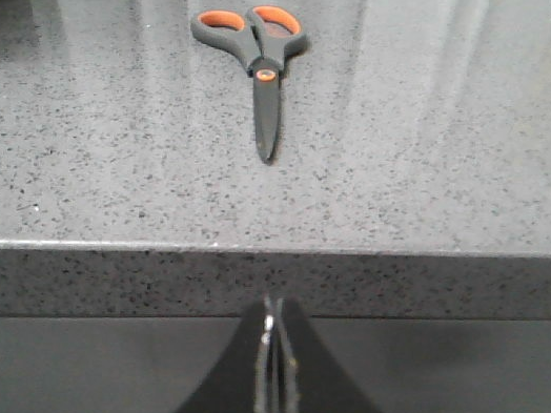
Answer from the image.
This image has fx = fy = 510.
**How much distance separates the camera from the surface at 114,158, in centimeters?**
23.7

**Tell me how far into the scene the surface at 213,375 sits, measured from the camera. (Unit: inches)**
3.3

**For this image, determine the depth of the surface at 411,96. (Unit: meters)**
0.309

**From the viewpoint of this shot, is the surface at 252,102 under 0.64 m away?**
yes

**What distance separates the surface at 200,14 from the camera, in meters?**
0.369

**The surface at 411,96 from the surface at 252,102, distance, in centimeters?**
9.8

